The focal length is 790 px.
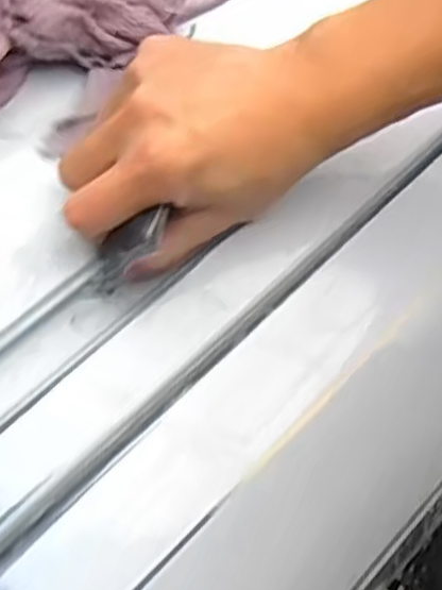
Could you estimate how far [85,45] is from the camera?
0.395 meters

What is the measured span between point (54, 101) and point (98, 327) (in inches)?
4.74

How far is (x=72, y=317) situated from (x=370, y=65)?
0.170m

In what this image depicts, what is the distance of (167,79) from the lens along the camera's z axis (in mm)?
332

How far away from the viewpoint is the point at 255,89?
0.336 meters

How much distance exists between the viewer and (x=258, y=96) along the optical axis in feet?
1.096

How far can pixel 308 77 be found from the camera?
1.096 ft

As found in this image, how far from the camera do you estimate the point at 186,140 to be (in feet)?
1.040

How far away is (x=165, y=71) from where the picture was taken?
33.5cm

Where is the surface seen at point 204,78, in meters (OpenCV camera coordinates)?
(-0.008, -0.094, 0.336)

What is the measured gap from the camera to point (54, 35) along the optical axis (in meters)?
0.382

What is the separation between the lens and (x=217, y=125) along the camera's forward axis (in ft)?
1.058

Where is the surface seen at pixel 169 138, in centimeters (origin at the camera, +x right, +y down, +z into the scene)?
(-2.1, -6.4, 31.6)

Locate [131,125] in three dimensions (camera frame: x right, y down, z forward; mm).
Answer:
(-38, -71, 322)
